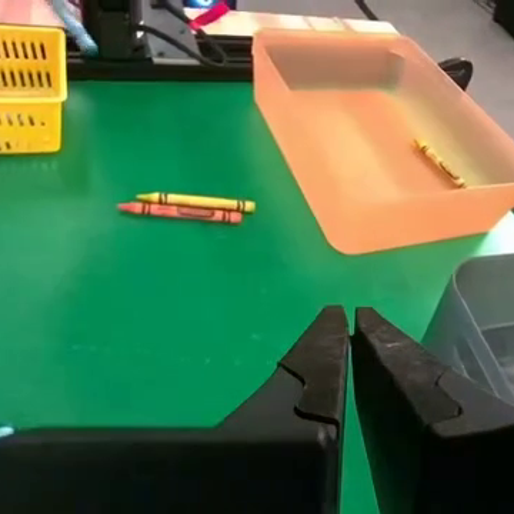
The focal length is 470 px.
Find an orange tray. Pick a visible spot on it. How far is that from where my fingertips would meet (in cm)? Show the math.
Where the fingertips would meet: at (358, 331), depth ≈ 10.9 cm
Orange tray: at (359, 94), depth ≈ 54.7 cm
Forward = object depth - fingertip depth = 54.7 - 10.9 = 43.8 cm
Right of the fingertips ≈ 4.3 cm
Down from the fingertips ≈ -20.3 cm
Straight-line distance = √(forward² + right² + down²) = √(43.8² + 4.3² + (-20.3)²) = 48.5 cm
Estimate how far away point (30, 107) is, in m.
0.344
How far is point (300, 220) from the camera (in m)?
0.389
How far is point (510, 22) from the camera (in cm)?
316.9
